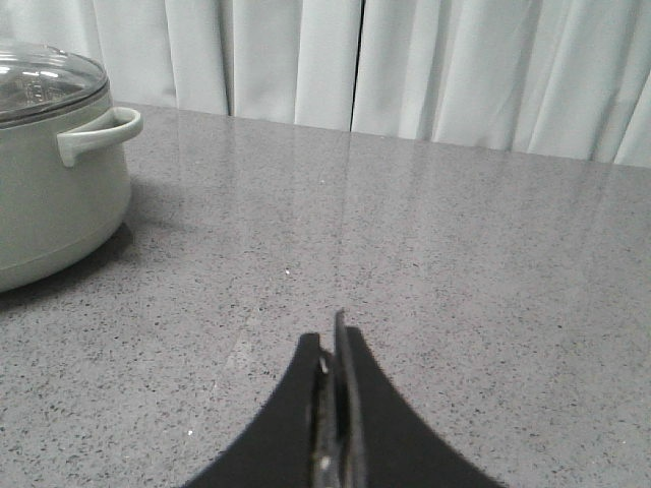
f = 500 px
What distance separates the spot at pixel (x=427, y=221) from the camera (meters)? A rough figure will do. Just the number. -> 0.54
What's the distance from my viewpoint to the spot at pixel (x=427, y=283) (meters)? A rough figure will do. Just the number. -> 0.44
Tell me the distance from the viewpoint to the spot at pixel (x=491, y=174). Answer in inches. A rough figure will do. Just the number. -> 26
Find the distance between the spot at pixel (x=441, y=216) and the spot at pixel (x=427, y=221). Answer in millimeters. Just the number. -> 24
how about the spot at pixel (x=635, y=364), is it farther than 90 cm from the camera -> No
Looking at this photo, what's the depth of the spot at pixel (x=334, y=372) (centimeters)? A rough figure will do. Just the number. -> 9
